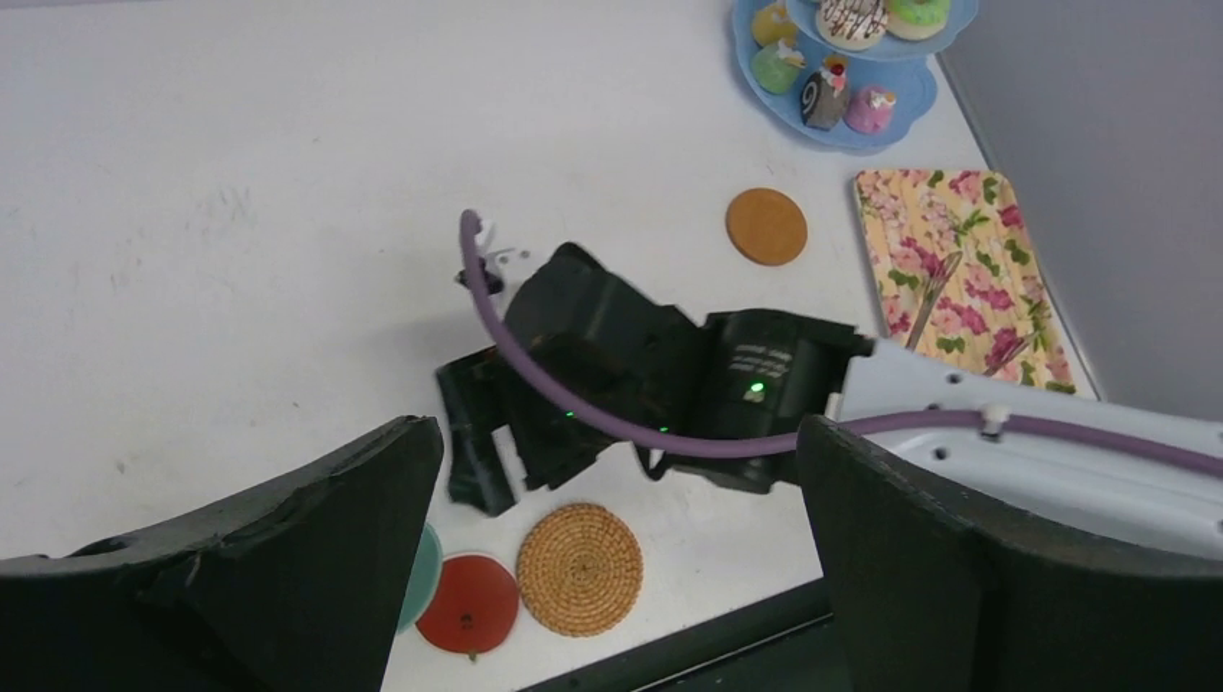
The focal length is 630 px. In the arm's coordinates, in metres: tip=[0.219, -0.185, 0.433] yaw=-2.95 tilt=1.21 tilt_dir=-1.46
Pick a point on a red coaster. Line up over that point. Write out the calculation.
Red coaster: at (465, 623)
Where the gripper would land: (514, 523)
Error right in the image ≈ -0.035 m
Error up in the image ≈ -0.079 m
Image right, in the arm's axes = (cos(yaw), sin(yaw)) = (cos(-2.95), sin(-2.95)) = (-0.982, -0.190)
Image up, in the arm's axes = (-sin(yaw), cos(yaw)) = (0.190, -0.982)
Move = error right · image right + error up · image up = -0.035 · (-0.982, -0.190) + (-0.079) · (0.190, -0.982) = (0.019, 0.084) m
New position = tip + move = (0.219, -0.185) + (0.019, 0.084) = (0.238, -0.101) m
Length of the move = √(0.019² + 0.084²) = 0.086 m
Lined up before moving (within 0.02 m)? 0.086 ≥ 0.02, so no
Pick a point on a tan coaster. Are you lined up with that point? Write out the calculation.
Tan coaster: at (579, 554)
Where the gripper would land: (514, 523)
Error right in the image ≈ 0.055 m
Error up in the image ≈ -0.024 m
Image right, in the arm's axes = (cos(yaw), sin(yaw)) = (cos(-2.95), sin(-2.95)) = (-0.982, -0.190)
Image up, in the arm's axes = (-sin(yaw), cos(yaw)) = (0.190, -0.982)
Move = error right · image right + error up · image up = 0.055 · (-0.982, -0.190) + (-0.024) · (0.190, -0.982) = (-0.059, 0.013) m
New position = tip + move = (0.219, -0.185) + (-0.059, 0.013) = (0.160, -0.172) m
Length of the move = √((-0.059)² + 0.013²) = 0.060 m
Lined up (within 0.02 m)? 0.060 ≥ 0.02, so no
